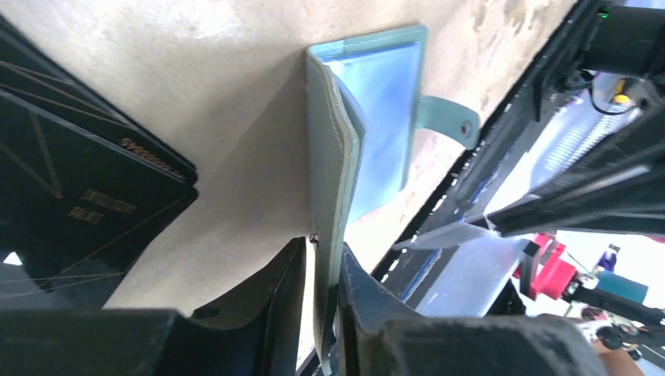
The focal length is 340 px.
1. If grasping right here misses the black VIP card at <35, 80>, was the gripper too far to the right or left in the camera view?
Right.
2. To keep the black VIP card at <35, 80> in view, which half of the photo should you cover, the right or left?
Right.
